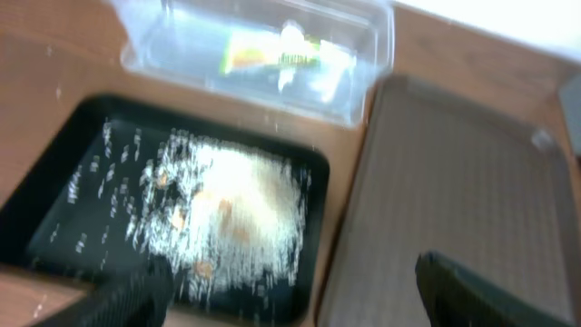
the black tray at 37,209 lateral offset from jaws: 237 millimetres left
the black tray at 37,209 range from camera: 271 millimetres
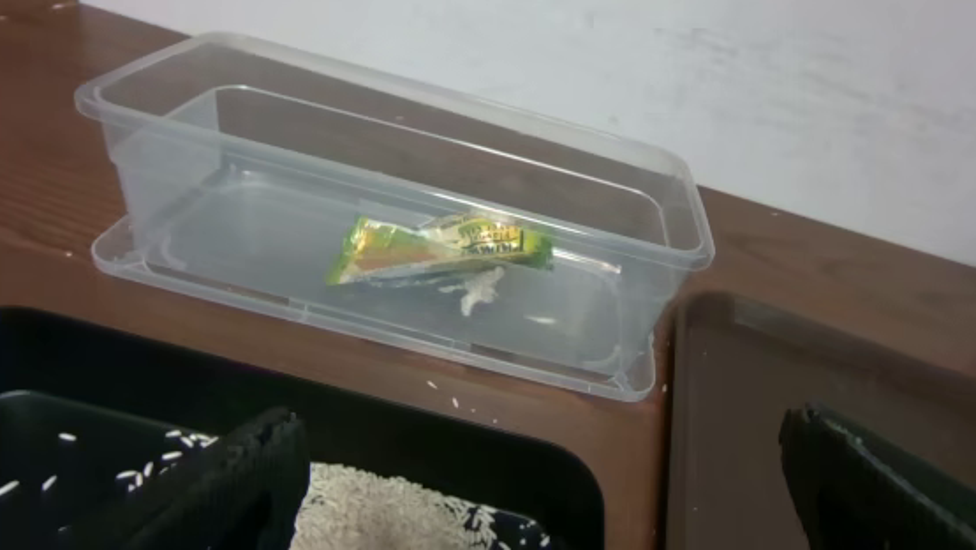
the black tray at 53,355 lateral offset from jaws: 207 millimetres left
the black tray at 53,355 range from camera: 241 millimetres
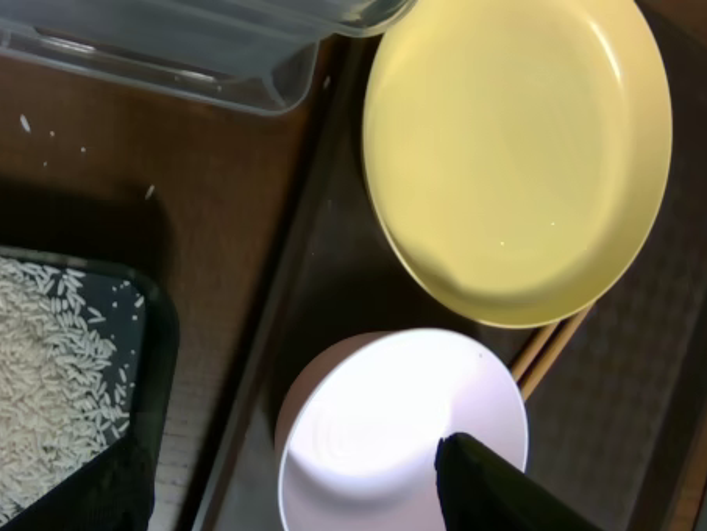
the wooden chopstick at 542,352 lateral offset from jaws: 145 millimetres right
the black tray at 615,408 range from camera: 314 millimetres
